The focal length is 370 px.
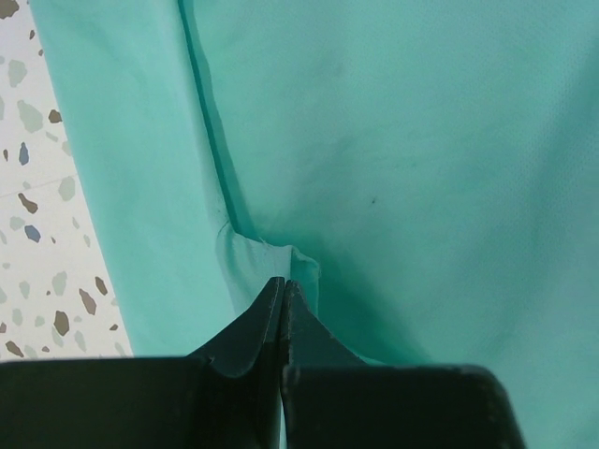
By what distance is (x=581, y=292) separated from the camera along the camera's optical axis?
157mm

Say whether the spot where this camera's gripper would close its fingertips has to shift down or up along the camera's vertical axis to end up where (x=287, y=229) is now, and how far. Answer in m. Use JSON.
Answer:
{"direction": "up", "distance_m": 0.023}

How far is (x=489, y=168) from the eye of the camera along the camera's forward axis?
0.522 ft

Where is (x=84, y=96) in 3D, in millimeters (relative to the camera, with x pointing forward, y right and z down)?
(223, -137, -81)

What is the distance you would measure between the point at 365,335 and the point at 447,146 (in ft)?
0.343

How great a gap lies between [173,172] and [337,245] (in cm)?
10.5

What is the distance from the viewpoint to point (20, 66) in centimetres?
23.3

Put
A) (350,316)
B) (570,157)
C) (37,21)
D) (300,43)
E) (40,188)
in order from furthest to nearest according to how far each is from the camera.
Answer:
1. (40,188)
2. (37,21)
3. (350,316)
4. (300,43)
5. (570,157)

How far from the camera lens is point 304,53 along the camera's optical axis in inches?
6.82

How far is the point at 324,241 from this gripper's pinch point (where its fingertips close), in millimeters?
50

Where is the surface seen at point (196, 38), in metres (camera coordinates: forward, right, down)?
(0.190, -0.058, -0.099)

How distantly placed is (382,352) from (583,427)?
9.6cm

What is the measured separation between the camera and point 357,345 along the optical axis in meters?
0.198

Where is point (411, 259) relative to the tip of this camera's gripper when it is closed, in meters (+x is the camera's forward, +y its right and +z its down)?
(0.031, 0.060, -0.009)

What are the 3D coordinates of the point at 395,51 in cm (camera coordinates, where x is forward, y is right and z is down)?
(16.1, 4.0, -7.8)

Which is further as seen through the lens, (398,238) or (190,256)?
(190,256)

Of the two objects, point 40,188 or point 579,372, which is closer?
point 579,372

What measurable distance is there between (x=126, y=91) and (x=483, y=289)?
222 millimetres

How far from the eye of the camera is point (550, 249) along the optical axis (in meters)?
0.157

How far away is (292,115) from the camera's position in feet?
0.597

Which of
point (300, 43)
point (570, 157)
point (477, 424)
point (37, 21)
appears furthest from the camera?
point (37, 21)

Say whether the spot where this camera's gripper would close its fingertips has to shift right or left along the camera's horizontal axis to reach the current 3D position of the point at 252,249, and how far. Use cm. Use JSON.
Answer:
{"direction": "left", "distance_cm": 2.2}

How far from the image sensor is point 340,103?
174mm

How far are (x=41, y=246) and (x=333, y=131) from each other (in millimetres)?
233

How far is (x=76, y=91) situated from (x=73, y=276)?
128 mm

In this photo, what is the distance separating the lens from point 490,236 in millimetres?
164

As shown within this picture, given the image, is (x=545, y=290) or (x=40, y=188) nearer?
(x=545, y=290)
